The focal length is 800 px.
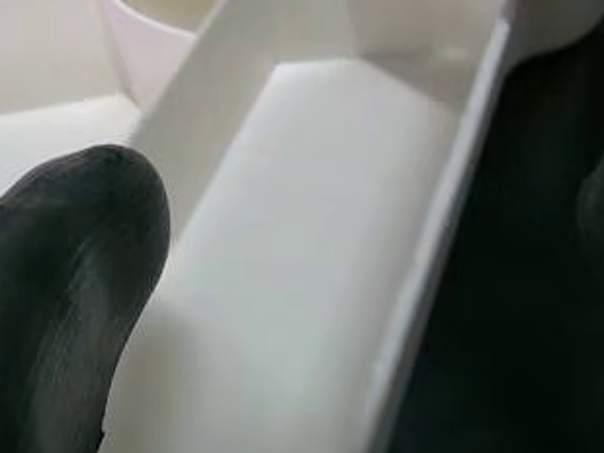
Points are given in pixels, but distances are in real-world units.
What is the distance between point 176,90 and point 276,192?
2.6 centimetres

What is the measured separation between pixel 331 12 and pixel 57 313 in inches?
4.27

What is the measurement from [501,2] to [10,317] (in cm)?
11.4

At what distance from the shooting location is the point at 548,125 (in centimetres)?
16.8

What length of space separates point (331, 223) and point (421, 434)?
37 mm

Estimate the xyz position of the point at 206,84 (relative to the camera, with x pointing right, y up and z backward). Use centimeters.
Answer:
(-1.8, 2.6, -14.3)

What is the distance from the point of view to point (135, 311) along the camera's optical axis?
0.097 meters

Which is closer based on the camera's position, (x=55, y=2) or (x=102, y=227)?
(x=102, y=227)

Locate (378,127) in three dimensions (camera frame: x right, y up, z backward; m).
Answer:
(0.015, 0.019, -0.153)

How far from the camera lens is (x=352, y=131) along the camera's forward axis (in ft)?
0.502

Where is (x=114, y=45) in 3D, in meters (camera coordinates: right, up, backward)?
(-0.039, 0.038, -0.161)

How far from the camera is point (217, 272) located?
0.441 feet

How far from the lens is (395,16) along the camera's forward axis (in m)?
0.160

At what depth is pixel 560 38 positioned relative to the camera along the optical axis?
16.7 cm

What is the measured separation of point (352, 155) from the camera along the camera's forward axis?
5.89 inches

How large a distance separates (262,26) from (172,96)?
0.032 meters

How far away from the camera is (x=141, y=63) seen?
0.517 feet

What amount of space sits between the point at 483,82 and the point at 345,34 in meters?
0.041

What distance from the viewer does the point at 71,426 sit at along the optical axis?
0.072 meters
